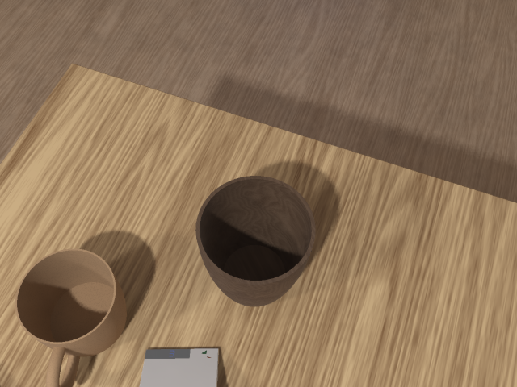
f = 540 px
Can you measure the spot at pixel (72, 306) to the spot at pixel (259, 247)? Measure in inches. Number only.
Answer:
7.2
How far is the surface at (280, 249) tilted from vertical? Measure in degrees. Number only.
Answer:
14
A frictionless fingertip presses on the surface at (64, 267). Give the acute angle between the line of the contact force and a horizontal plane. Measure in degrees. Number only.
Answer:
2
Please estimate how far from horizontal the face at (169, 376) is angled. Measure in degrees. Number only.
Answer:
26
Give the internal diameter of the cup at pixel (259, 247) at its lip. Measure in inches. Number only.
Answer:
3.4
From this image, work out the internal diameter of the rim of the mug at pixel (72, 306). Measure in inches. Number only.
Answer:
3.0
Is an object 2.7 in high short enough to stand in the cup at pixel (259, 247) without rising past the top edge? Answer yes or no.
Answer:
yes
